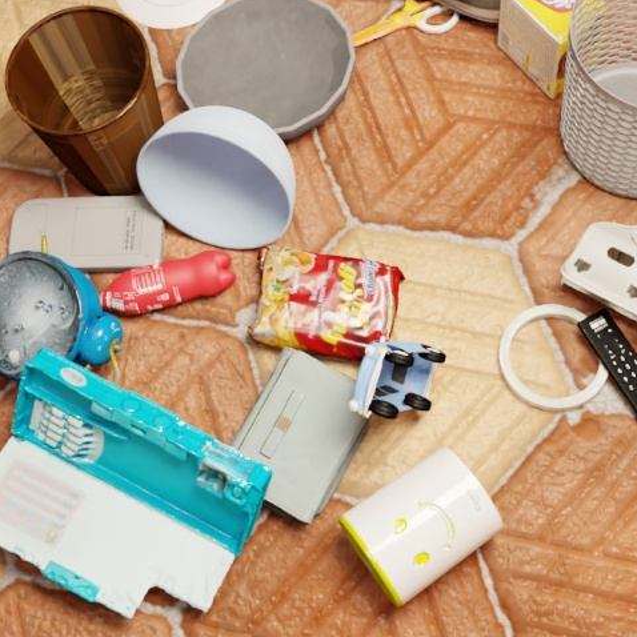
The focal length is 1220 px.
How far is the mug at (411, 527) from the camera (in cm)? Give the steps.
Edge pixels: (364, 563), (480, 482)
True size: about 11.4 cm
Size in the image = sqrt((480 - 364)^2 + (563 - 482)^2) = 141 px
Depth = focal length * true size / size in the image = 1220 * 11.4 / 141 = 98.6 cm
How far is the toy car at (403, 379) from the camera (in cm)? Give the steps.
Edge pixels: (361, 360), (444, 360)
True size: about 6.9 cm
Size in the image = 444 - 361 = 83 px
Depth = focal length * true size / size in the image = 1220 * 6.9 / 83 = 101.4 cm
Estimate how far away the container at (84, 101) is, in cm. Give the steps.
Edge pixels: (94, 6), (94, 194)
True size: about 17.8 cm
Size in the image = 194 - 6 = 188 px
Depth = focal length * true size / size in the image = 1220 * 17.8 / 188 = 115.5 cm
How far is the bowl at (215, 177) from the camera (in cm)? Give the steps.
Edge pixels: (137, 177), (295, 177)
True size: about 14.6 cm
Size in the image = 295 - 137 = 158 px
Depth = focal length * true size / size in the image = 1220 * 14.6 / 158 = 112.7 cm
